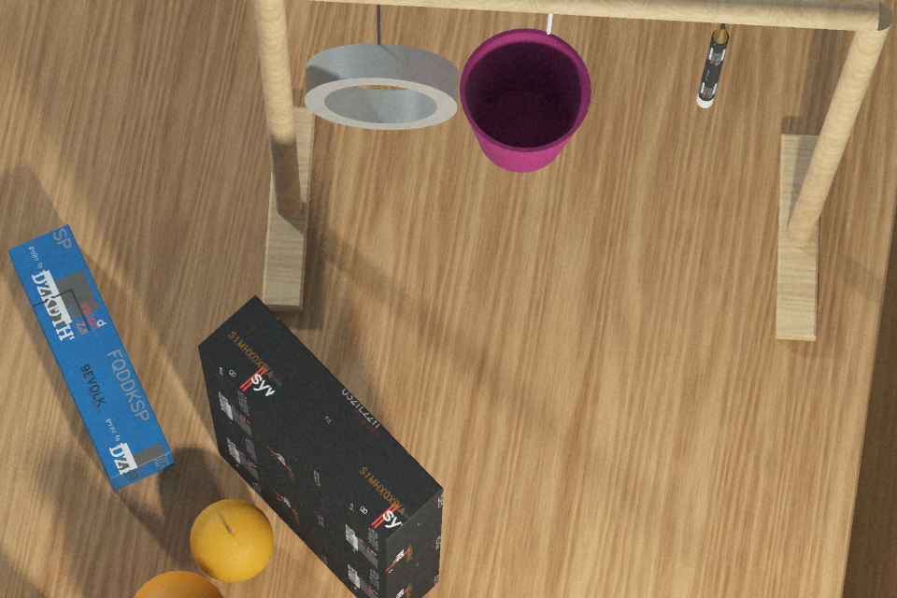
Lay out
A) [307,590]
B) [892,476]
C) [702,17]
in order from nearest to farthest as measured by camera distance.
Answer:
[702,17], [307,590], [892,476]

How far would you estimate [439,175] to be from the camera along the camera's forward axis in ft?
8.85

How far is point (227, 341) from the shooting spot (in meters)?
2.35

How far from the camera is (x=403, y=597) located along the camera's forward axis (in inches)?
99.97

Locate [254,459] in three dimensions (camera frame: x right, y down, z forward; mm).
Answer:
(-137, 113, 2513)

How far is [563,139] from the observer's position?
227.8 centimetres

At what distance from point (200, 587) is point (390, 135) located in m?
0.39

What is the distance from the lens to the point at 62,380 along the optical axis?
2.65 metres

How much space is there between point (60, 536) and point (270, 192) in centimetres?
30.5

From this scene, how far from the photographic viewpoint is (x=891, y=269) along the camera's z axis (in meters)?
3.65

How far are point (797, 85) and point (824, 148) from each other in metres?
0.27

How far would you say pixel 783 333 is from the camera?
2654 millimetres

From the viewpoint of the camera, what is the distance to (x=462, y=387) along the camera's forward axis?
265.1cm

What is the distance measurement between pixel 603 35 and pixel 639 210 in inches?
5.68

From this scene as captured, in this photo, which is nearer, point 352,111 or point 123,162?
point 352,111

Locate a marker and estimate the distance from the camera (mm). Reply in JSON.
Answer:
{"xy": [713, 67], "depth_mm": 2328}

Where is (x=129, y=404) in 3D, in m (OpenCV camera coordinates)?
(-0.234, 0.077, 2.603)
